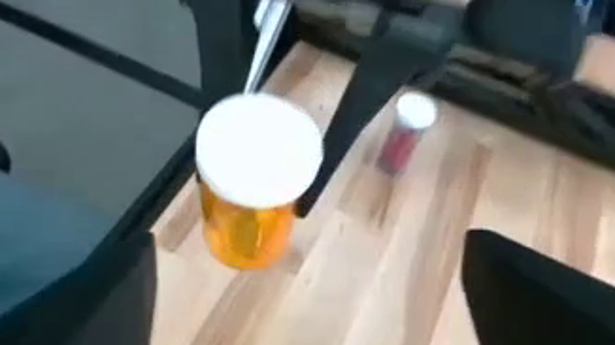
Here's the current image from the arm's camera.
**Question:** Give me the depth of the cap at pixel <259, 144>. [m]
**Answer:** roughly 0.213 metres

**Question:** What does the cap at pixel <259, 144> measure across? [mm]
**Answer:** roughly 43 millimetres

